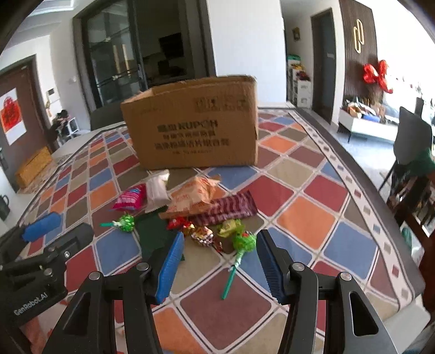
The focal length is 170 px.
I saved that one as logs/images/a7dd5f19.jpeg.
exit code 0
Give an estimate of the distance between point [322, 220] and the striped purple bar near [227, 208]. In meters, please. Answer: ~0.131 m
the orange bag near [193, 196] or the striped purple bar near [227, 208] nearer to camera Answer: the orange bag
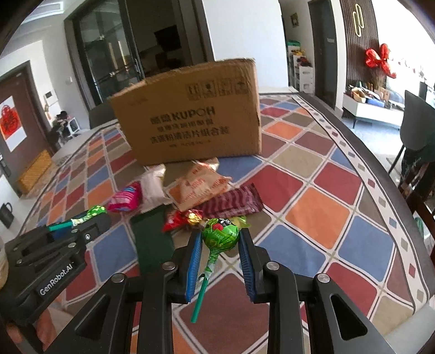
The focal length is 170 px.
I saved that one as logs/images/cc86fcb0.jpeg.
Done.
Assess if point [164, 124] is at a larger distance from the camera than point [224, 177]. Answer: yes
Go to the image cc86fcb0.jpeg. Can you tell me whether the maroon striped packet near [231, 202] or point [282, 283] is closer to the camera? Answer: point [282, 283]
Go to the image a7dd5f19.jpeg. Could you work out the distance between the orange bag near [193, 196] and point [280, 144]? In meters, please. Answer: ~0.259 m
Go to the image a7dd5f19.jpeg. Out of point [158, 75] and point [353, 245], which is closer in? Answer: point [353, 245]
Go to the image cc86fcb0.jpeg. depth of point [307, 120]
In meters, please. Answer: ~0.356 m
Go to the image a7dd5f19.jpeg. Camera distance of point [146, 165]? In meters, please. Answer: ~0.329 m
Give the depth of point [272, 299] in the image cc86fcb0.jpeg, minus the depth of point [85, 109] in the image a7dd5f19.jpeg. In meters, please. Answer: -1.451 m
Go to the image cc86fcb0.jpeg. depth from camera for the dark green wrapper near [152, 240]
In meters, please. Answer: ~0.177 m
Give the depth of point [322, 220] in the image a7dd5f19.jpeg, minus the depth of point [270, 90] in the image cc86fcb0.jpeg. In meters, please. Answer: -0.413 m
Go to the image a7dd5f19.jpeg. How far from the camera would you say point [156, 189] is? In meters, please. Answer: ~0.243 m
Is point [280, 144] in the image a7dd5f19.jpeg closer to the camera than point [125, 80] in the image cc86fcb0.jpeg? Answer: yes
